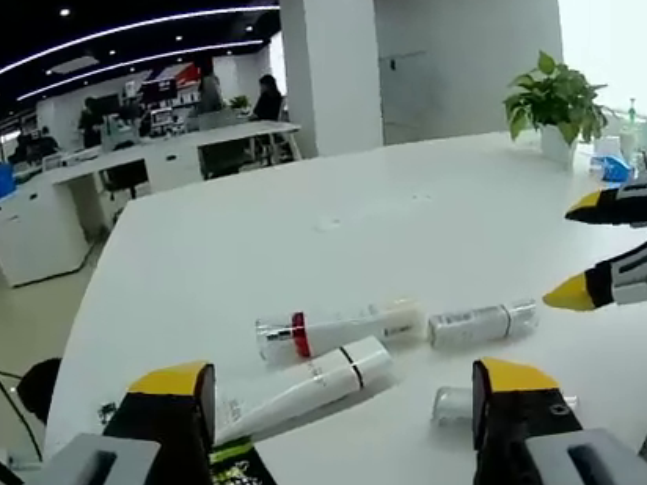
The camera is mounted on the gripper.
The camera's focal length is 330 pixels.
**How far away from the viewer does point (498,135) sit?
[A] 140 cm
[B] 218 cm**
[A] 140 cm

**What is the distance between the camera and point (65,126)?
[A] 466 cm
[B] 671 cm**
[A] 466 cm

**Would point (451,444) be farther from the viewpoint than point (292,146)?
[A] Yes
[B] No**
[B] No

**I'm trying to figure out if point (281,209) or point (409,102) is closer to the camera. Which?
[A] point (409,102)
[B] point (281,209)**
[B] point (281,209)

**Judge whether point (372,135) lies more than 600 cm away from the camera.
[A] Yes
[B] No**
[B] No

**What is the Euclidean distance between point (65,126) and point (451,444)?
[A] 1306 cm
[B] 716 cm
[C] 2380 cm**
[B] 716 cm

